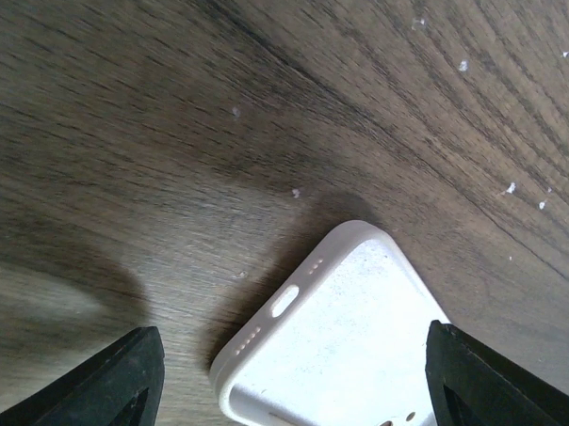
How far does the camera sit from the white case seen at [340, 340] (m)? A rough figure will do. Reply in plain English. The estimated depth of the white case seen at [340, 340] from the camera is 0.14 m.
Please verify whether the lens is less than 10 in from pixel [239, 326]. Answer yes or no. Yes
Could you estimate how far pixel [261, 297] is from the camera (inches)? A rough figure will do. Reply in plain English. Seen from the camera, pixel [261, 297] lies at a depth of 5 in.
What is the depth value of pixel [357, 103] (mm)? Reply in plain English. Measured from the camera, pixel [357, 103] is 109 mm away.
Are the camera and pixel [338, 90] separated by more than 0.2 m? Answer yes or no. No
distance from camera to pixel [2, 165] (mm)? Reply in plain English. The estimated depth of pixel [2, 165] from the camera is 75 mm.
